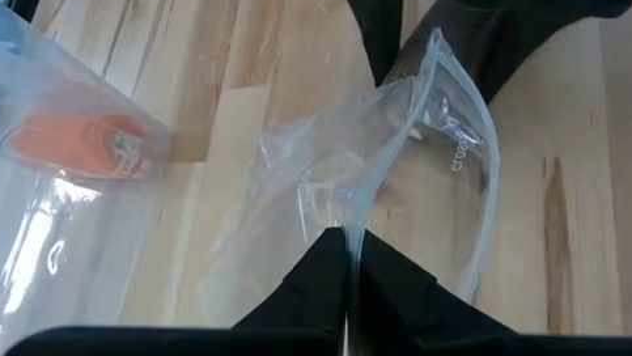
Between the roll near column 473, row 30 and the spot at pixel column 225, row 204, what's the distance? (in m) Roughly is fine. approx 0.17 metres
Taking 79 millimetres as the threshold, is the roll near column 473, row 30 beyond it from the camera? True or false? True.
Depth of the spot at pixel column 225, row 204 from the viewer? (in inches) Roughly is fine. Looks like 10 inches.
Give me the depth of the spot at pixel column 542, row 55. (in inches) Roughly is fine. Estimated at 8 inches.
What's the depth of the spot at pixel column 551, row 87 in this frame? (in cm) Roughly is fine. Depth: 21 centimetres.
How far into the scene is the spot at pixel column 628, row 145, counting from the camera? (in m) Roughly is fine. It's about 0.19 metres away.
